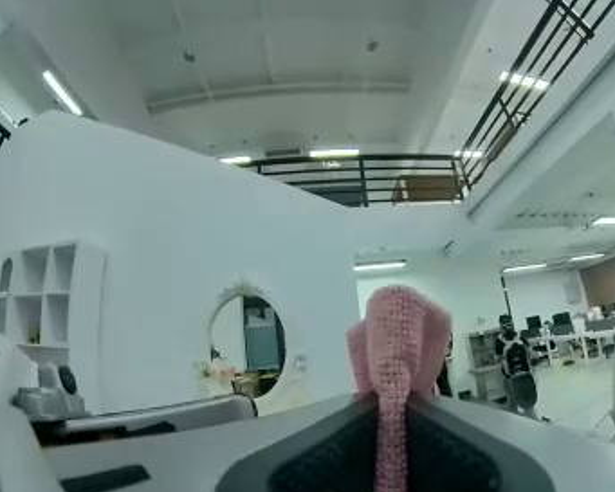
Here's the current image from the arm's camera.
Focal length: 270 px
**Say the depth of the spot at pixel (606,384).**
approx. 2223 millimeters

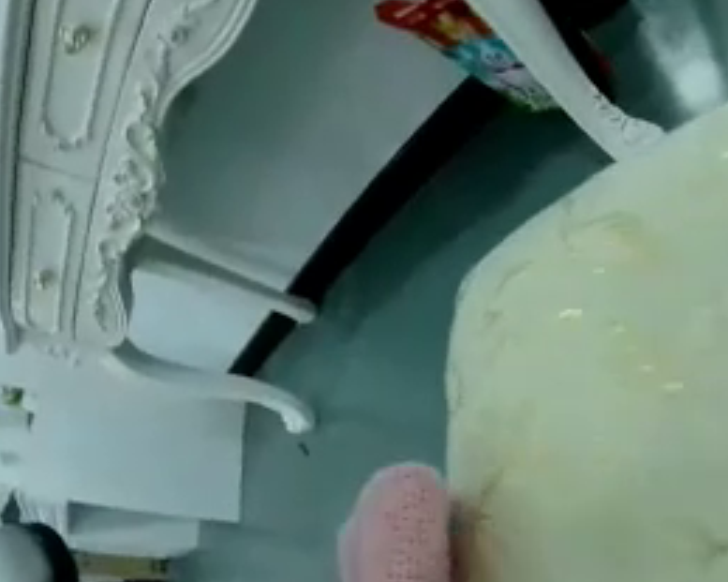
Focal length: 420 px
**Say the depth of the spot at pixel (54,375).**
approx. 1308 millimeters

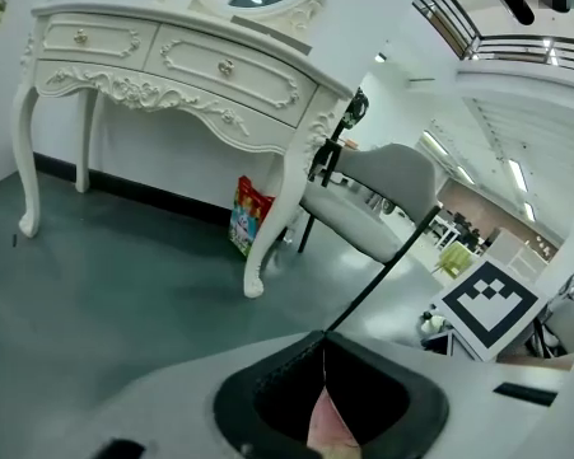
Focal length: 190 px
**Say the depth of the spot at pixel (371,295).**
approx. 1055 millimeters

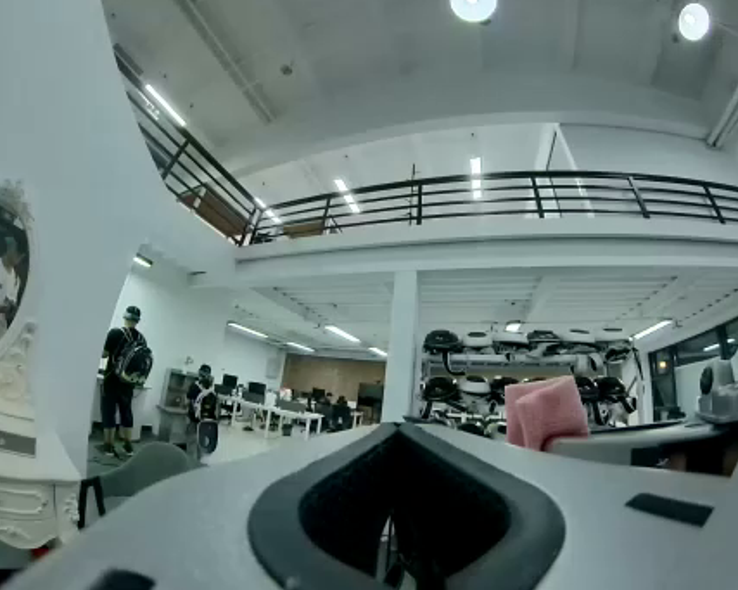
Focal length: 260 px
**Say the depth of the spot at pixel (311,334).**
approx. 6216 millimeters

